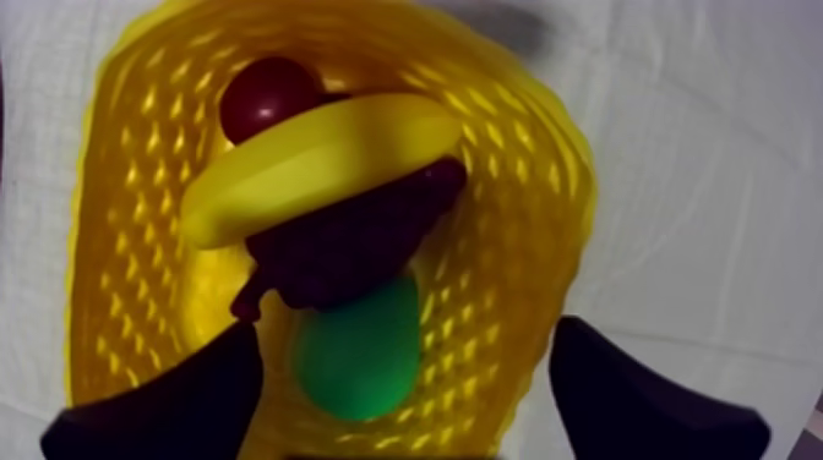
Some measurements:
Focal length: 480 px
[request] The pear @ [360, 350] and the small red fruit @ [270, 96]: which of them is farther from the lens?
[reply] the pear
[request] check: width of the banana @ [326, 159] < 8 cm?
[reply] yes
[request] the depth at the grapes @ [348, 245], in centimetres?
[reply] approx. 20.0 cm
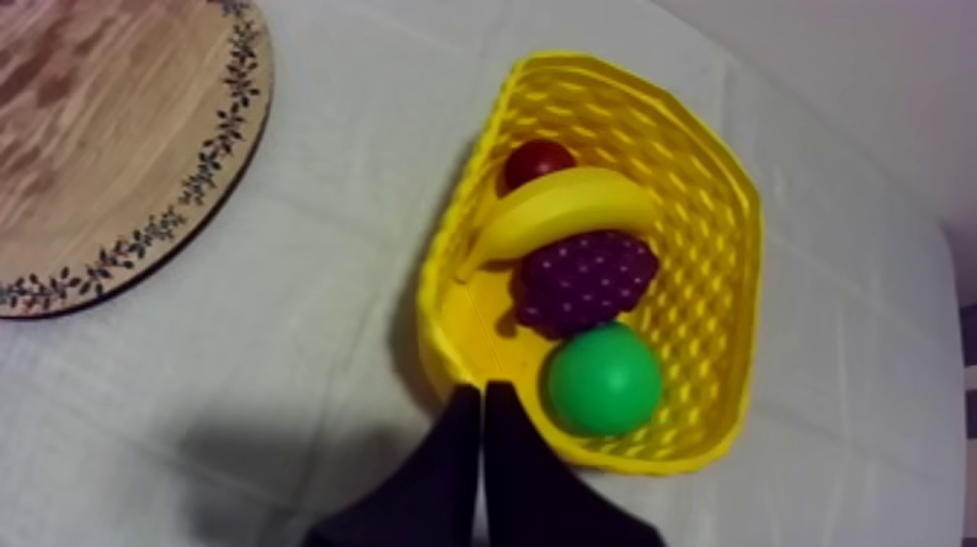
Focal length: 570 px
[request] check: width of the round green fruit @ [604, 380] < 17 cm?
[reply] yes
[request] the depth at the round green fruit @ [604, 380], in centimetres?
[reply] approx. 30.0 cm
